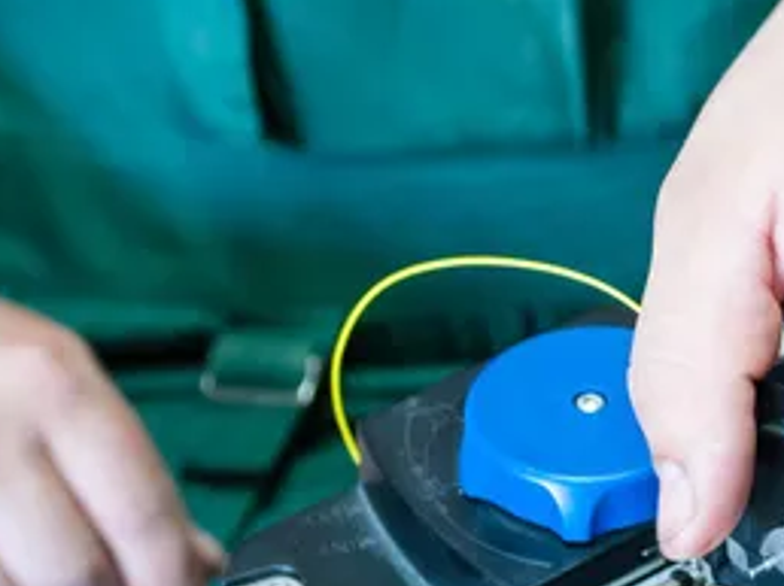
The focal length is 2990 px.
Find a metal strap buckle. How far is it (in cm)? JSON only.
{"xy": [265, 390], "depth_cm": 65.4}
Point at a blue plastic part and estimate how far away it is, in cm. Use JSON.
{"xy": [560, 435], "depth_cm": 48.4}
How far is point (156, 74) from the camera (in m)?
0.654
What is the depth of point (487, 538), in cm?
48.1
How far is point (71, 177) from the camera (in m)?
0.668
